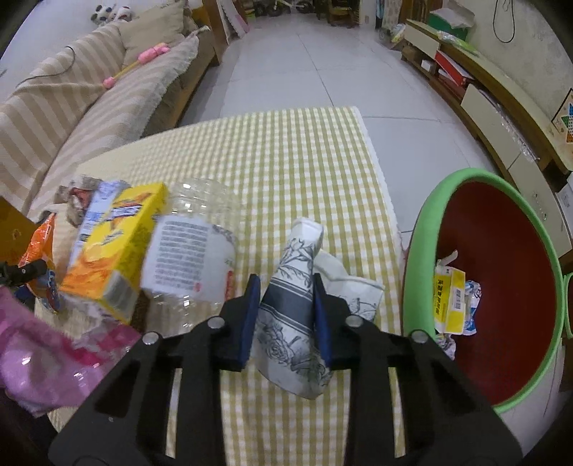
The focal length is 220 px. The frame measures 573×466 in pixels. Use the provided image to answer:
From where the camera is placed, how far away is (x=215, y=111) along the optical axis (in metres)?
1.053

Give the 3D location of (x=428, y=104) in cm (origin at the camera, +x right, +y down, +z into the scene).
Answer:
(83.5, -69.9, 94.9)

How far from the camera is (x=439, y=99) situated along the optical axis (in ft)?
3.209

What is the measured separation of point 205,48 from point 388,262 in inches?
66.62

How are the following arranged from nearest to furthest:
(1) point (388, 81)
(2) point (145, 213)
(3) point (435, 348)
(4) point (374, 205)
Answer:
(3) point (435, 348)
(2) point (145, 213)
(4) point (374, 205)
(1) point (388, 81)

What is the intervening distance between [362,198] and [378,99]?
1.104 metres

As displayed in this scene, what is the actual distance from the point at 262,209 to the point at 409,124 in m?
1.026

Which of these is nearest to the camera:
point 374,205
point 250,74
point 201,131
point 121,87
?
point 374,205

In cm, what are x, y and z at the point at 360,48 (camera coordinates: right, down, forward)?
(66.4, -154.5, 139.9)

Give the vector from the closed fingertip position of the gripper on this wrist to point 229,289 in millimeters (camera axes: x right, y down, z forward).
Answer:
(-41, 9, 18)

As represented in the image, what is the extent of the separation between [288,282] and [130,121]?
2.330 feet

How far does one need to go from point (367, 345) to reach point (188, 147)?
284 millimetres

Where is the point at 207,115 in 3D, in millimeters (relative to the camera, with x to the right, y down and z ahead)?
(-422, -593, 1046)

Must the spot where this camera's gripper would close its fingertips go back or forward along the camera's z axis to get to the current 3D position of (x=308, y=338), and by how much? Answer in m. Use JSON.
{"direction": "back", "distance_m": 0.033}

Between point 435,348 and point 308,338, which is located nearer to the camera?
point 435,348

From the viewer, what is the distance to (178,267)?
124 mm

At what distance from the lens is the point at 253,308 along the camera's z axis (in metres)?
0.094

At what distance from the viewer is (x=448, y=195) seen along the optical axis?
140 mm

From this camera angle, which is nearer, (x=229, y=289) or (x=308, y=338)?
(x=308, y=338)

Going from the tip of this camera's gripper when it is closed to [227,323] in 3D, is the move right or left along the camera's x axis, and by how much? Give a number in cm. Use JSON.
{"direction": "left", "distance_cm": 2.4}

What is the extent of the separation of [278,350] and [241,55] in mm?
2146

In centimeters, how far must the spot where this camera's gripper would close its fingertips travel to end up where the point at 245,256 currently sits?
6.2

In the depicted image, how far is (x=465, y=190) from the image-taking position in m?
0.173

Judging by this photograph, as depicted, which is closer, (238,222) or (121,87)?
(238,222)

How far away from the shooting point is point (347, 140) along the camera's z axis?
22.9 cm

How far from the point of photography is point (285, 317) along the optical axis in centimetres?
9.6

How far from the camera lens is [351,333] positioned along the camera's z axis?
0.237ft
